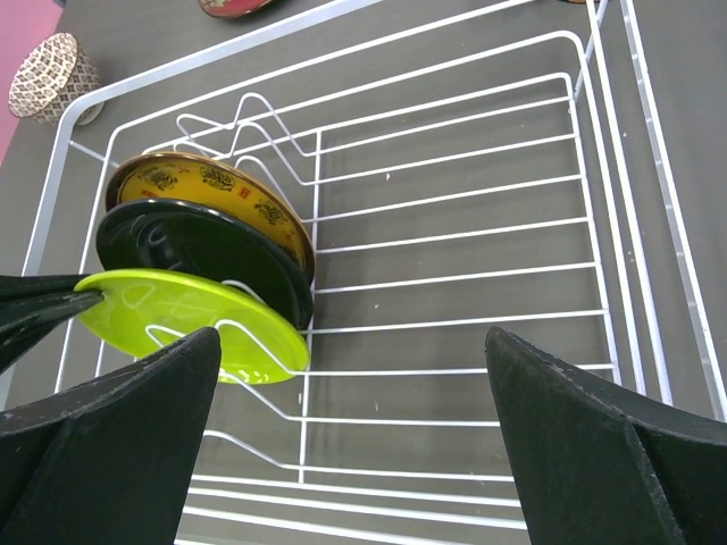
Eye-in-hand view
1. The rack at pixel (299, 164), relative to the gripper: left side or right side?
Left.
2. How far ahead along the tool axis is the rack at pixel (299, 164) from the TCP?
25 cm.
